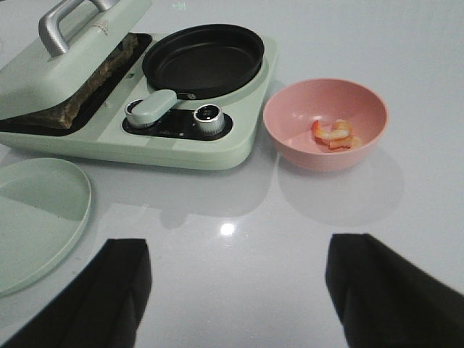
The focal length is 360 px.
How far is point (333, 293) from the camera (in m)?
0.10
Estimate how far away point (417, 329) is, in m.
0.07
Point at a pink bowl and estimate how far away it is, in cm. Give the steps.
Location: (326, 156)
Edge pixels: (264, 125), (386, 125)
Apparent span = 386 - 264 = 122 px
Physical span ≈ 12.5 cm
Depth = focal length × physical span / apparent span = 360 × 12.5 / 122 = 36.9 cm
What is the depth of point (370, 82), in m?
0.52
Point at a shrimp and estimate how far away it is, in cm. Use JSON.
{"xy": [335, 135], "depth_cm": 40.8}
